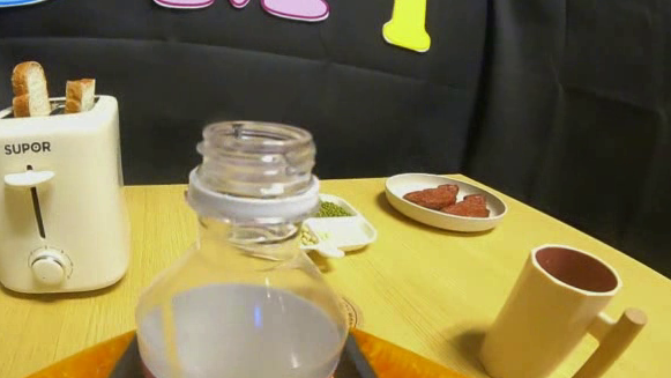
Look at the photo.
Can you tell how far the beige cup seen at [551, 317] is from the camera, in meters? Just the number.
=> 0.197
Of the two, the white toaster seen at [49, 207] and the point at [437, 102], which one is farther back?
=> point at [437, 102]
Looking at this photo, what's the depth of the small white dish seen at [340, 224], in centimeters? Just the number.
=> 45.4
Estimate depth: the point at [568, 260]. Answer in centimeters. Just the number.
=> 25.0
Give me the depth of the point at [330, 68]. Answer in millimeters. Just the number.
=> 730
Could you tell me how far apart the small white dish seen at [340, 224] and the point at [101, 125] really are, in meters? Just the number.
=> 0.303
